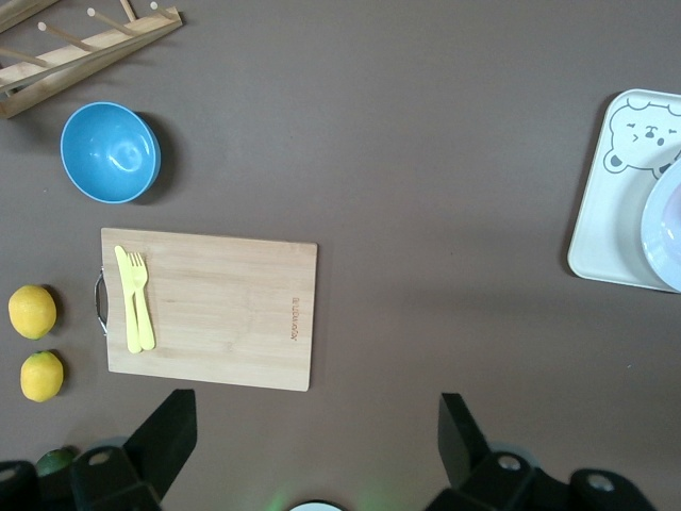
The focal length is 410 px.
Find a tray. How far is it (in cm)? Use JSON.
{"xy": [611, 213], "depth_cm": 59.3}
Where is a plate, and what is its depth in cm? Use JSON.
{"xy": [664, 223], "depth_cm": 59.4}
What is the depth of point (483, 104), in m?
0.575
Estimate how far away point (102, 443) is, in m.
0.708
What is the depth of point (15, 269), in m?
0.651
